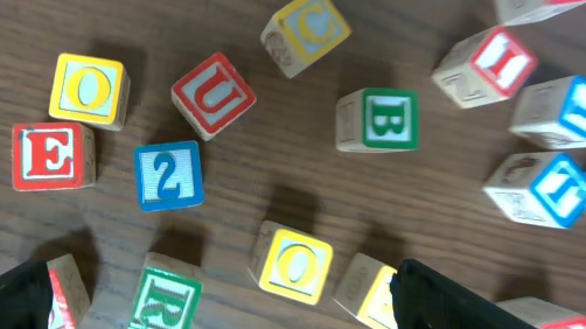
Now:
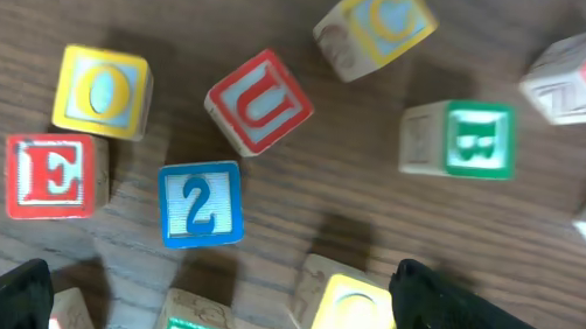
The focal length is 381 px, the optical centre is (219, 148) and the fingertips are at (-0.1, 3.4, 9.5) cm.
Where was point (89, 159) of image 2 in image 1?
[78, 142]
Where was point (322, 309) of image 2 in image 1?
[270, 258]
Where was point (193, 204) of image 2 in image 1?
[162, 175]
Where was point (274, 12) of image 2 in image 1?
[228, 23]
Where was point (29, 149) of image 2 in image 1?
[30, 135]
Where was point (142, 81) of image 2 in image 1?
[119, 79]
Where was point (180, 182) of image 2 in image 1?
[151, 158]
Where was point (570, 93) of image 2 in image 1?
[465, 82]
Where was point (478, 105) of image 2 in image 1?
[388, 91]
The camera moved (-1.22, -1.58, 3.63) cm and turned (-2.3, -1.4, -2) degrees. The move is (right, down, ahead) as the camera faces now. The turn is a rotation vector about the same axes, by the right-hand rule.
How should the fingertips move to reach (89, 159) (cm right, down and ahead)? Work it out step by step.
In image 1: (78, 142)
Lens distortion: small
Corrected for the turn = (78, 142) rotated by (2.3, 1.4, 2) degrees = (89, 122)
Parallax in y = 122 − 159 = -37 px
Pixels from centre = 122 − 148 = -26 px
Depth = (focal length × move down − pixels from centre × move ahead) / parallax = (381 × (-1.58) − (-26) × 3.63) / (-37) = (-601.98 − (-94.38)) / (-37) = -507.6 / (-37) = 13.7 cm
Right of the camera = (x − centre x) × depth / focal length = (89 − 219) × 13.7 / 381 = -4.7 cm
Down from the camera = (y − centre y) × depth / focal length = (159 − 148) × 13.7 / 381 = 0.4 cm
From the fingertips = (right, down, depth) − fingertips = (-4.7, 0.4, 13.7) − (-0.1, 3.4, 9.5) = (-4.6, -3.0, 4.2) cm
Would the fingertips close on that exact spot? no
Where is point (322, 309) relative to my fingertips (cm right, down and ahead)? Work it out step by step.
In image 1: (270, 258)
Lens distortion: small
Corrected for the turn = (270, 258) rotated by (2.3, 1.4, 2) degrees = (275, 244)
Parallax in y = 244 − 309 = -65 px
Pixels from centre = 244 − 148 = 96 px
Depth = (focal length × move down − pixels from centre × move ahead) / parallax = (381 × (-1.58) − 96 × 3.63) / (-65) = (-601.98 − 348.48) / (-65) = -950.46 / (-65) = 14.6 cm
Right of the camera = (x − centre x) × depth / focal length = (322 − 219) × 14.6 / 381 = 3.9 cm
Down from the camera = (y − centre y) × depth / focal length = (309 − 148) × 14.6 / 381 = 6.2 cm
From the fingertips = (right, down, depth) − fingertips = (3.9, 6.2, 14.6) − (-0.1, 3.4, 9.5) = (4.0, 2.8, 5.1) cm
Would the fingertips close on that exact spot? no
